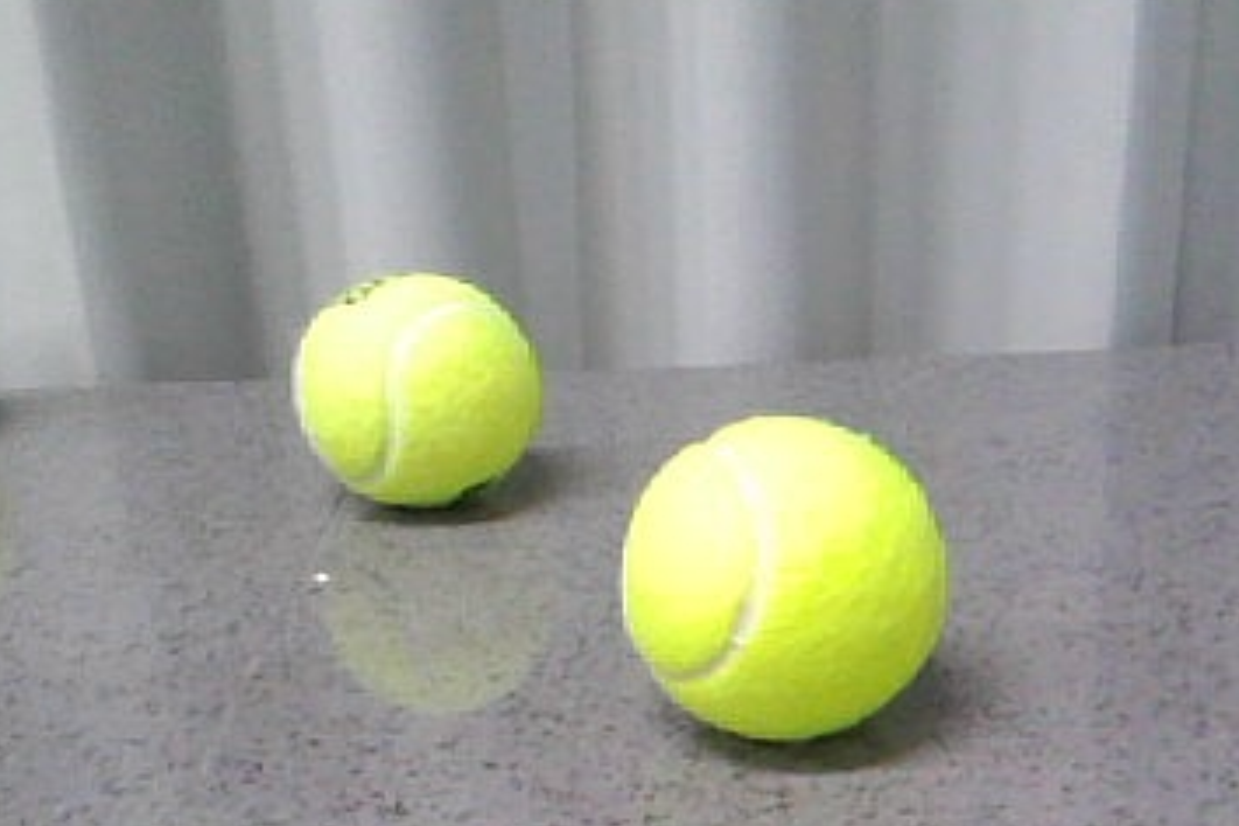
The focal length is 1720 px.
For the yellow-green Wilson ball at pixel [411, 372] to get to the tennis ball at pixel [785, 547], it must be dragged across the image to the right.
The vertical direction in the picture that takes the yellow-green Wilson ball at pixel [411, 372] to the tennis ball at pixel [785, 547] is down.
